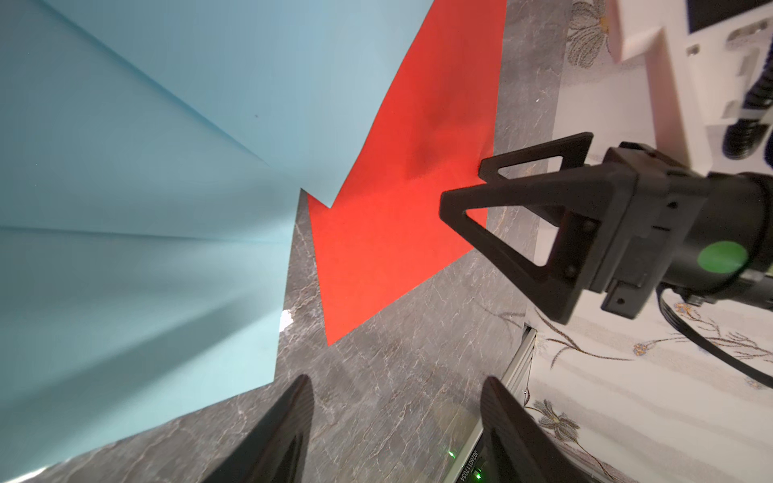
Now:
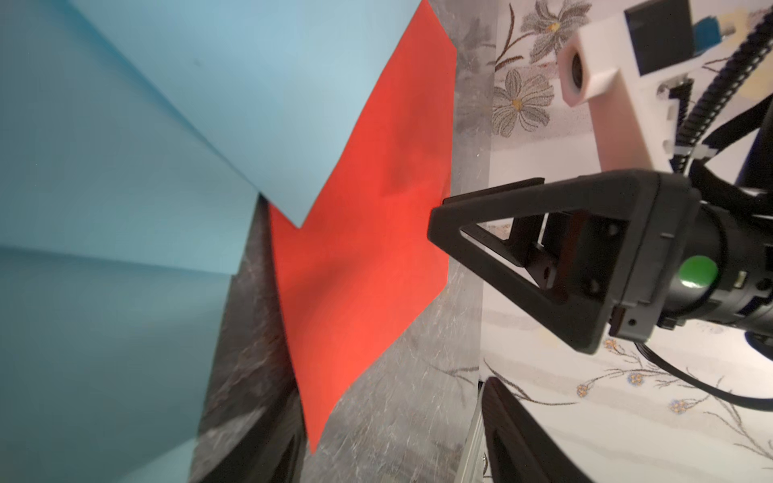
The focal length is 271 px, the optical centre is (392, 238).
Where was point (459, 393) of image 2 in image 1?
[498, 332]
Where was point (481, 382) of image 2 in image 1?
[529, 327]
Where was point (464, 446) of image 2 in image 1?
[501, 378]
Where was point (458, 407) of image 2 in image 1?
[496, 346]
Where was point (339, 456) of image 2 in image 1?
[373, 362]
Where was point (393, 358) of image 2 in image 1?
[421, 300]
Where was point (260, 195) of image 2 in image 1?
[306, 189]
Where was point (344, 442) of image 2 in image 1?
[377, 353]
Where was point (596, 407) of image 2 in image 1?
[654, 367]
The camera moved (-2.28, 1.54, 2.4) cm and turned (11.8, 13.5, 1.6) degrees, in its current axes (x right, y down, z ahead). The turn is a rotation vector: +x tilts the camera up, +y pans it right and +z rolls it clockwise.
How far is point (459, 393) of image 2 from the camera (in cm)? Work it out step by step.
Same point in image 1: (498, 332)
Lens distortion: small, but non-square pixels can throw off triangulation
Estimated depth ≈ 34.1 cm
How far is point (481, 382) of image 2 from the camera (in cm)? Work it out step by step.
Same point in image 1: (529, 327)
Lens distortion: small, but non-square pixels can throw off triangulation
Estimated depth ≈ 58.0 cm
